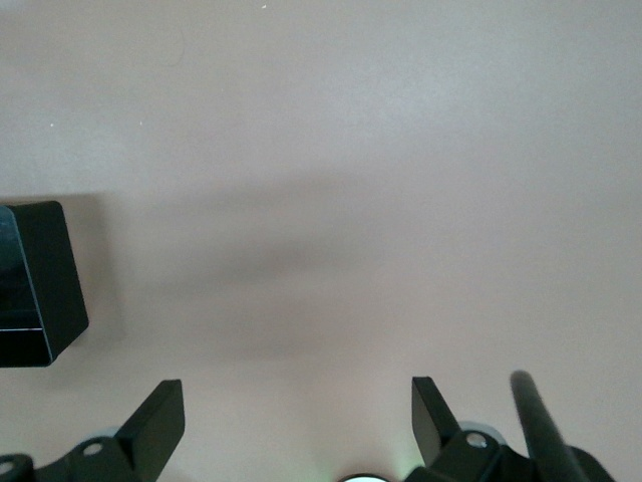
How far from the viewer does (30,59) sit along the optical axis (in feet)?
1.816

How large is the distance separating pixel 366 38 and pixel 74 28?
408 millimetres

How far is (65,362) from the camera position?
68.5 centimetres

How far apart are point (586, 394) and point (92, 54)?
930 mm

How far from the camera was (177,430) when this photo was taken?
0.144 metres

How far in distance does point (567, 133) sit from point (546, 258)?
0.183 metres

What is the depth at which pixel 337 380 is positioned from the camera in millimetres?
662

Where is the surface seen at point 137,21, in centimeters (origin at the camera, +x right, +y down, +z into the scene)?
(-25.7, -30.6, 53.2)

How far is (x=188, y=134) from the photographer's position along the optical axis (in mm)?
568

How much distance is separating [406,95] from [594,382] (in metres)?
0.553

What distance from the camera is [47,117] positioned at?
57.4 cm

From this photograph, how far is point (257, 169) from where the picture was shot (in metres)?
0.576

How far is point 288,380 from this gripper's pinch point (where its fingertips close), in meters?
0.536

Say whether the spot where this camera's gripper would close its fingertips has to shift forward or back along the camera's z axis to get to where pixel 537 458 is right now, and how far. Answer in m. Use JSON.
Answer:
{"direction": "back", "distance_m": 0.068}

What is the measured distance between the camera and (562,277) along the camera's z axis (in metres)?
0.591

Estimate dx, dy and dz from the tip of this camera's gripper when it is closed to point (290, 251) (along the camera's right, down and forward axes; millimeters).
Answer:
(-41, -46, 442)

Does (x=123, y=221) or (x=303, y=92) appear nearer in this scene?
(x=303, y=92)

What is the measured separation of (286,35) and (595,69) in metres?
0.417

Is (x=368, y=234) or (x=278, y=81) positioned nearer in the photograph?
(x=278, y=81)

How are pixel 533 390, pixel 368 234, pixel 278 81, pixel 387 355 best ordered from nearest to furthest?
pixel 533 390 < pixel 278 81 < pixel 368 234 < pixel 387 355

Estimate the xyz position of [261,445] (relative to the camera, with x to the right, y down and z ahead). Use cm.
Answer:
(-11.4, 37.2, 70.8)

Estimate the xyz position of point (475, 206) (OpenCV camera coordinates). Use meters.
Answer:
(0.225, -0.053, 0.571)

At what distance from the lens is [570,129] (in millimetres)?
534

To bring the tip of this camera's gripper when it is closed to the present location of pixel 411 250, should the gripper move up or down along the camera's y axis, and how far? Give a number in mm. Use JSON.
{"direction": "up", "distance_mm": 48}

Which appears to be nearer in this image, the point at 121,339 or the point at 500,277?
the point at 500,277

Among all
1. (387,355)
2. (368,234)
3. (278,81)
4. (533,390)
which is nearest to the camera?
(533,390)

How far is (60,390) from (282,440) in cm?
41.5
